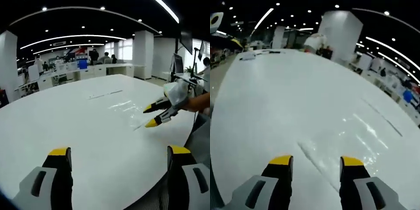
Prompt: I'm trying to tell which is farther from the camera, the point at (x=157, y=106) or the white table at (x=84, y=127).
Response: It would be the white table at (x=84, y=127).

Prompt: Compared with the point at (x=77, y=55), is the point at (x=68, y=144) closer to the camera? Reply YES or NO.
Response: YES

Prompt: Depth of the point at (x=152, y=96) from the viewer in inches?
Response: 24.2 in, roughly.

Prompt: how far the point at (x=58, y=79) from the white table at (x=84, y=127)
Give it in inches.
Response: About 162.3 in apart.

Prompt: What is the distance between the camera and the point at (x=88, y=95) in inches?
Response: Its depth is about 26.8 in.

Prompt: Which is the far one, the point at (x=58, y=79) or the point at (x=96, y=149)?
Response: The point at (x=58, y=79) is further.

